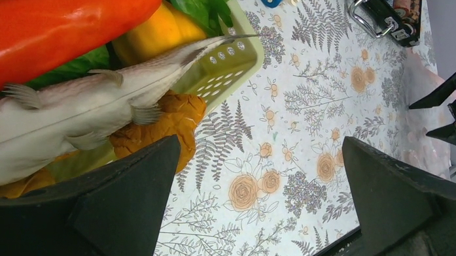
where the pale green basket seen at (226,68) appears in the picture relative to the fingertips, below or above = above
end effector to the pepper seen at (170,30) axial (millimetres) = 93
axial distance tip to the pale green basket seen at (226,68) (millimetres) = 125
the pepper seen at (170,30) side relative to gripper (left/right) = left
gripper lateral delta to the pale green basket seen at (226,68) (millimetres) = 34 to the left
